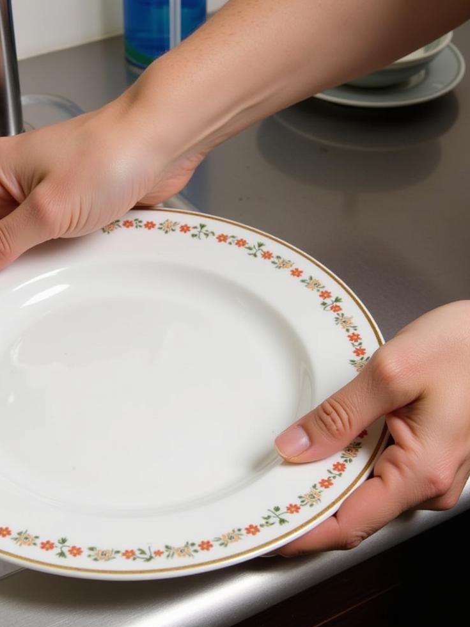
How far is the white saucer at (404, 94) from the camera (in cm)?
96.8
